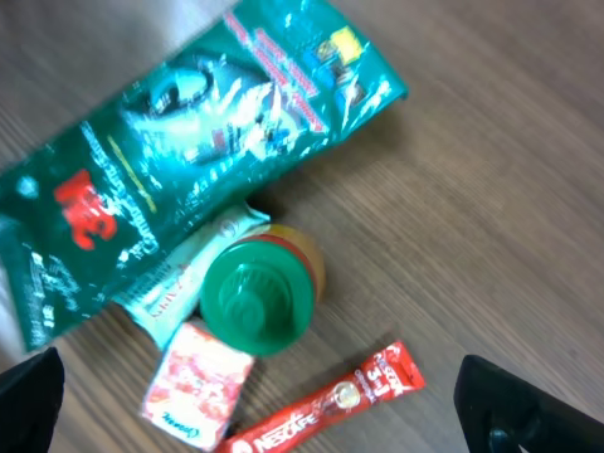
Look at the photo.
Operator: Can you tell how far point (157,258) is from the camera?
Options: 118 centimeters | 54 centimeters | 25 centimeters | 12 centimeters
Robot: 25 centimeters
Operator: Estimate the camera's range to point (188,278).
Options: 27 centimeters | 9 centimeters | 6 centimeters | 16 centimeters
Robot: 27 centimeters
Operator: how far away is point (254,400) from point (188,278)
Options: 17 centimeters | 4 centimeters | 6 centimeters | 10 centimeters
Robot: 10 centimeters
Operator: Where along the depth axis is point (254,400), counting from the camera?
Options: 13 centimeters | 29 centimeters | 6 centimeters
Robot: 29 centimeters
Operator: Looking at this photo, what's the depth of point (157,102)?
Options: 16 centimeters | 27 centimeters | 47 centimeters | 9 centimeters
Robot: 27 centimeters
